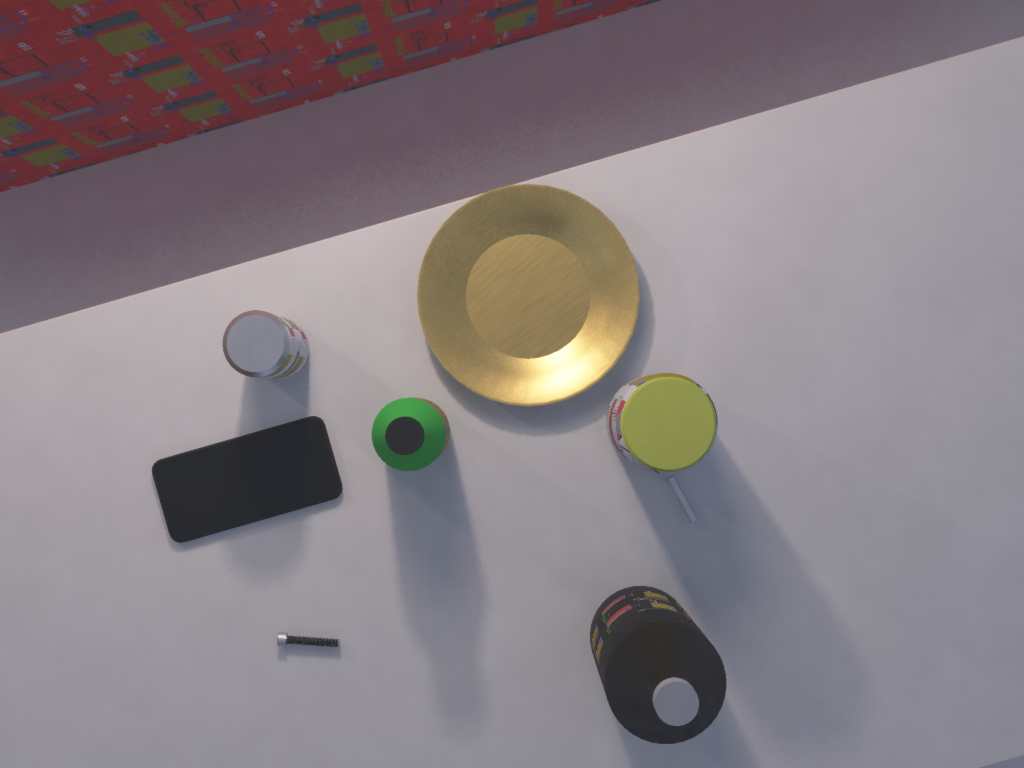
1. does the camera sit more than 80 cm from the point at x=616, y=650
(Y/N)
Y.
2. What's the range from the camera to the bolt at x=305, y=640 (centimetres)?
140
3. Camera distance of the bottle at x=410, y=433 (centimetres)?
126
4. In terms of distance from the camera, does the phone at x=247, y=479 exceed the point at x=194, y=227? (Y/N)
N.
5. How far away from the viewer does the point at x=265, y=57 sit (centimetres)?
192
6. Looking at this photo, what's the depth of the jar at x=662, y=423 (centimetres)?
126
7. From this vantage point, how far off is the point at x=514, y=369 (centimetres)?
140
